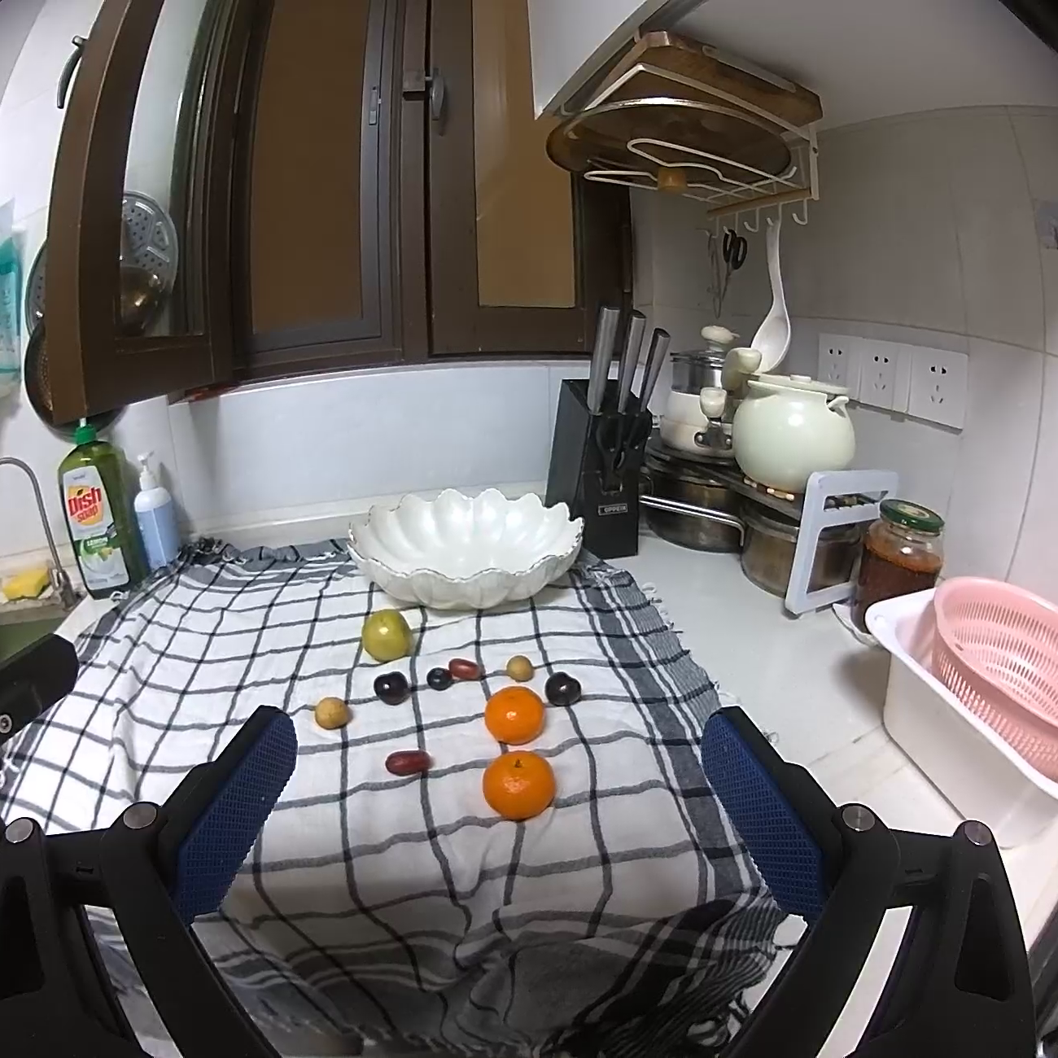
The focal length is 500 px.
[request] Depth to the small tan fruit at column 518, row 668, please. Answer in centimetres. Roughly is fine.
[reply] 43 centimetres.
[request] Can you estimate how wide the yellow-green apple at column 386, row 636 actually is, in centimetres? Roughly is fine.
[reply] 5 centimetres.
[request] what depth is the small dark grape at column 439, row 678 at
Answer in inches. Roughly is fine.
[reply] 17 inches.
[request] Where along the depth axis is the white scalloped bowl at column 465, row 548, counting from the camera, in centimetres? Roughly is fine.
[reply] 69 centimetres.
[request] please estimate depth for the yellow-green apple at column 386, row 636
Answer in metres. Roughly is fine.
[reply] 0.44 metres.
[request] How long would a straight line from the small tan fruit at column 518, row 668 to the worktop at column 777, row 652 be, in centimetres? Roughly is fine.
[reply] 27 centimetres.
